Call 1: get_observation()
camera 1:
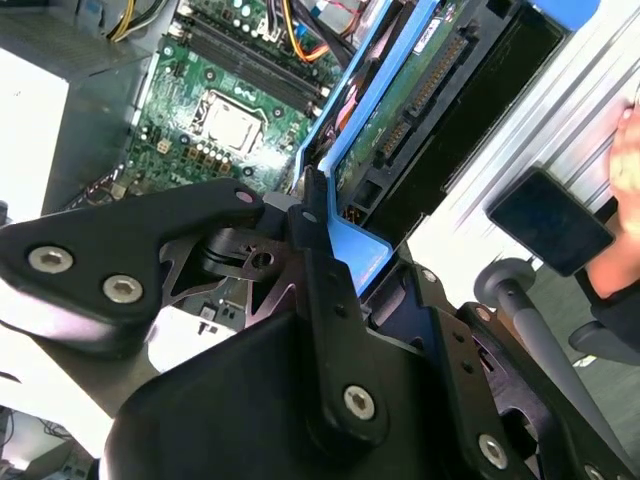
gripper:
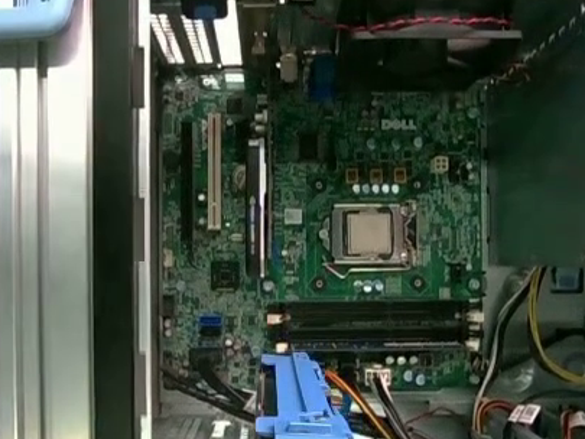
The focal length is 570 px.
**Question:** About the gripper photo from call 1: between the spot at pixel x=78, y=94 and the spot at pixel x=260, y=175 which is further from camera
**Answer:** The spot at pixel x=78, y=94.

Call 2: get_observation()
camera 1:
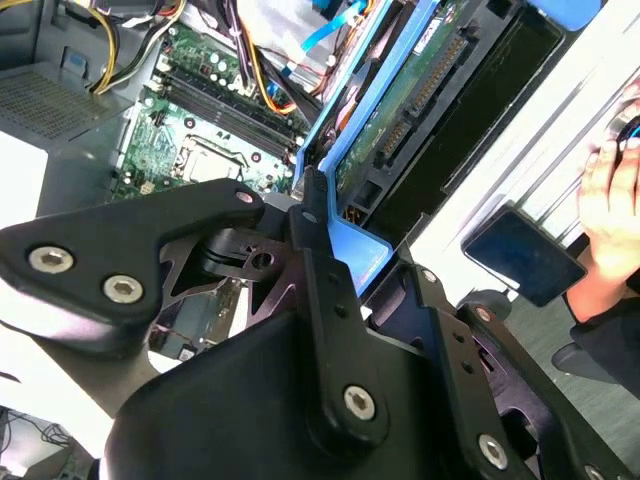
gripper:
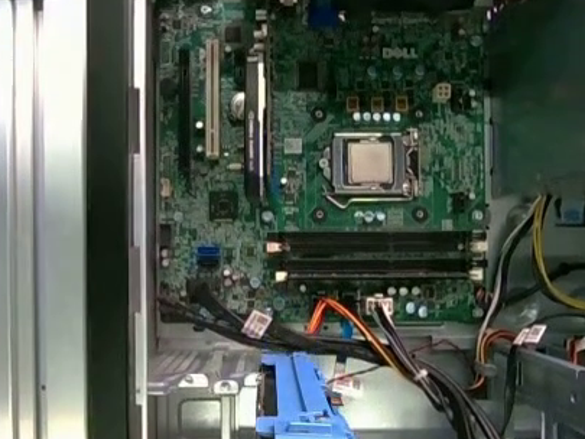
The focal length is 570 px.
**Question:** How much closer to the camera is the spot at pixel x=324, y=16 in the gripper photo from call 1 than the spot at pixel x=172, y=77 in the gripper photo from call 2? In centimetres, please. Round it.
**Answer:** 11 cm.

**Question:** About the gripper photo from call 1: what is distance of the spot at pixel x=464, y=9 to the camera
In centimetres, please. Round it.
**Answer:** Approximately 31 cm.

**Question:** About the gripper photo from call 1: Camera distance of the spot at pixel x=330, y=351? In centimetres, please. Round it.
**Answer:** Approximately 42 cm.

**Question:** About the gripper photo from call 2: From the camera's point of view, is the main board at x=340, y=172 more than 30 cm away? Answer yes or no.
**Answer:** Yes.

